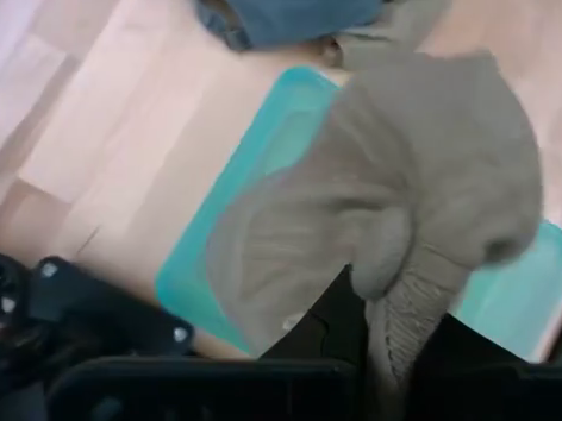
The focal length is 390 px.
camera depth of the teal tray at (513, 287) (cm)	33.1
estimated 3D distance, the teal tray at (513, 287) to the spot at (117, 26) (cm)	40.4
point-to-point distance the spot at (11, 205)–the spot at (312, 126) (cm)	24.5
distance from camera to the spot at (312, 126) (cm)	32.3
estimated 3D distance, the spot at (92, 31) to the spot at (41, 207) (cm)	14.5
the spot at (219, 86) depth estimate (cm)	32.1
